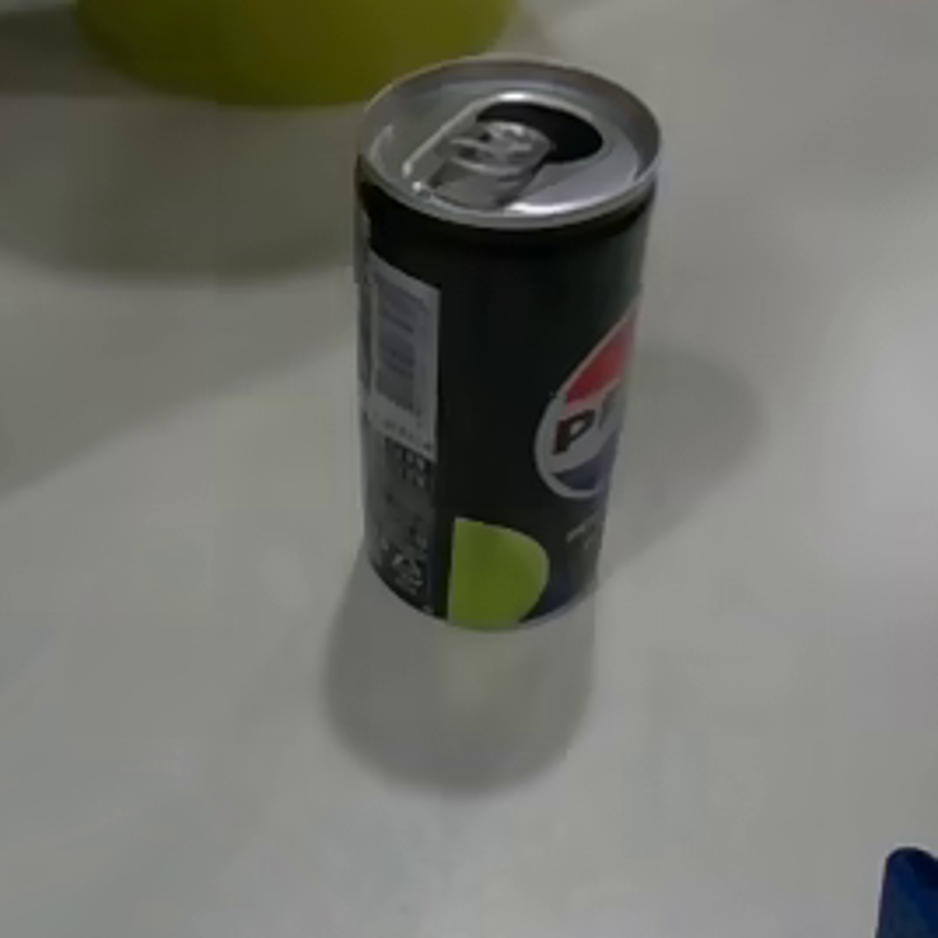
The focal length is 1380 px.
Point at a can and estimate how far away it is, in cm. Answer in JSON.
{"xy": [502, 344], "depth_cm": 23.3}
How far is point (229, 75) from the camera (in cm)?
43.8
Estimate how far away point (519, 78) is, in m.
0.25
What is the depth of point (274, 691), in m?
0.28
